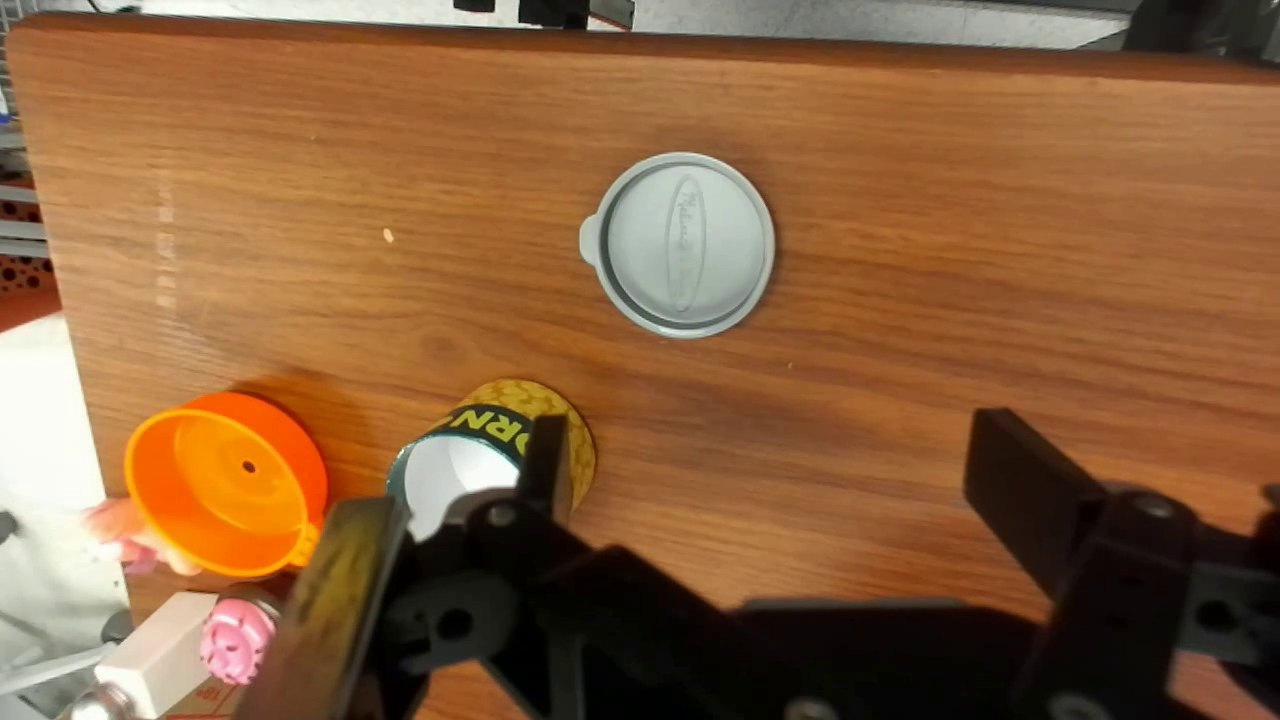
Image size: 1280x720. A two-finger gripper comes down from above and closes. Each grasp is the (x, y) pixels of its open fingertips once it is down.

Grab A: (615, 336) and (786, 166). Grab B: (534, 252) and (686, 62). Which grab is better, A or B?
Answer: A

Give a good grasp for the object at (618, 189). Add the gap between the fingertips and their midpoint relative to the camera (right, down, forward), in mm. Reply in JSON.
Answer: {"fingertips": [[608, 146], [752, 346]], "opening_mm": 88, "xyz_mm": [16, -40, 262]}

